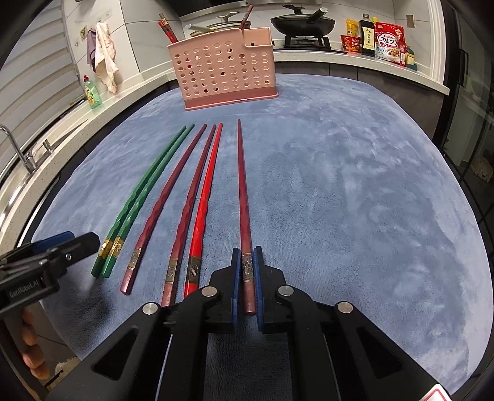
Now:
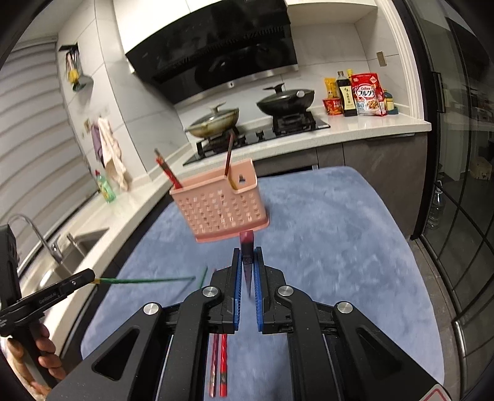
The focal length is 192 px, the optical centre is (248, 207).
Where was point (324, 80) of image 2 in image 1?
[346, 21]
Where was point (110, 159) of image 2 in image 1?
[103, 60]
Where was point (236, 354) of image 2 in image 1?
[224, 224]
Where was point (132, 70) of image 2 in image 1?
out of view
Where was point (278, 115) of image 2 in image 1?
[292, 34]
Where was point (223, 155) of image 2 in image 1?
hidden
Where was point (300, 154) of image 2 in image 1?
[312, 67]
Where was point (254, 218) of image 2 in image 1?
[263, 84]
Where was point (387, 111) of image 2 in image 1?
[406, 63]
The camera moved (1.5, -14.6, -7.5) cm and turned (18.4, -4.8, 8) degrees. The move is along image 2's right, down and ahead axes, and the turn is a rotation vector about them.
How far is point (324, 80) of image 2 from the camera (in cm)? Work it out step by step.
In image 1: (346, 21)
Lens distortion: too large to triangulate
Depth: about 98.5 cm
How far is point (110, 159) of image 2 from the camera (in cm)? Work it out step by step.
In image 1: (103, 60)
Lens distortion: too large to triangulate
Depth: about 80.0 cm
